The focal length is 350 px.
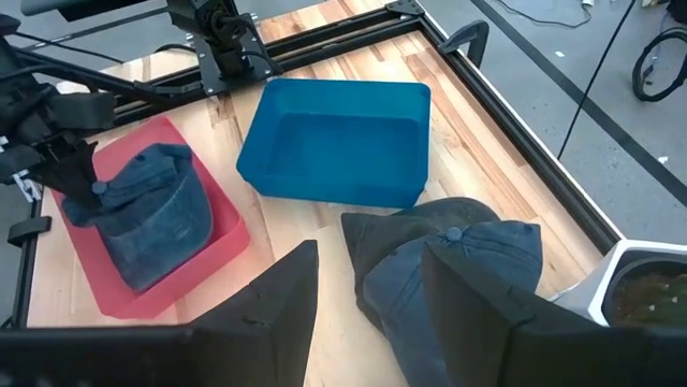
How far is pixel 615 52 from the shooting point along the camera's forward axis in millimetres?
1808

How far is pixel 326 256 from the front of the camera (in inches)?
18.27

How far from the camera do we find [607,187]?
1.423m

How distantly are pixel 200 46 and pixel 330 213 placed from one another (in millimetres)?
459

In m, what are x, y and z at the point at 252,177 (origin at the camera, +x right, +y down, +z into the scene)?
(-0.118, -0.025, 0.468)

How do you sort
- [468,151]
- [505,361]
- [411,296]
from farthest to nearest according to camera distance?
[468,151], [411,296], [505,361]

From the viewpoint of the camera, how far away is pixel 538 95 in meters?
1.720

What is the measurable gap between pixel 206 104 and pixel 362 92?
0.950 feet

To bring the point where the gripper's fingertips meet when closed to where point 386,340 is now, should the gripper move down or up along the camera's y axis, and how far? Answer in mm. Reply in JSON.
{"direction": "down", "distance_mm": 148}

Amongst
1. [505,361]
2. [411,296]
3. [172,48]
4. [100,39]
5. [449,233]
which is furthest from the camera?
[100,39]

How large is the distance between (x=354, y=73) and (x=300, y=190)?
281 mm

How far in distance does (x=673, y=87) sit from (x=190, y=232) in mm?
1974

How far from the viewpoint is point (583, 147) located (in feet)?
5.025

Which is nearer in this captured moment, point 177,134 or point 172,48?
point 177,134

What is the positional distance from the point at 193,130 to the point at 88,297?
0.298 metres

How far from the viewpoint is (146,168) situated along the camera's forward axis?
430mm

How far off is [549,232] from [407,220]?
0.639ft

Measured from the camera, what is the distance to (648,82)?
164.8 centimetres

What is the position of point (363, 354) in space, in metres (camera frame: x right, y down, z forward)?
(0.026, 0.180, 0.399)

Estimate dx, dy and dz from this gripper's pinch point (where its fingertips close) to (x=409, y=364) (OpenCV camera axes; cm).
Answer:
(6.0, 15.3, 24.5)

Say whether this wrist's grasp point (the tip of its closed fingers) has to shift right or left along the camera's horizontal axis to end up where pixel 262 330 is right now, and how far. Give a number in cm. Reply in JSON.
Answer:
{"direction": "left", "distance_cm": 2.3}

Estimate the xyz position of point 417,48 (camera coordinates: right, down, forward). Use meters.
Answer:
(0.145, -0.281, 0.660)

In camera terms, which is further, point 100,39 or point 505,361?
point 100,39

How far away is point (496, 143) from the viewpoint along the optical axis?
1.744ft

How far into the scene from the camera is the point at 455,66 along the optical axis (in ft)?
2.011

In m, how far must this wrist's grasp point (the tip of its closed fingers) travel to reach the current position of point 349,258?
0.355
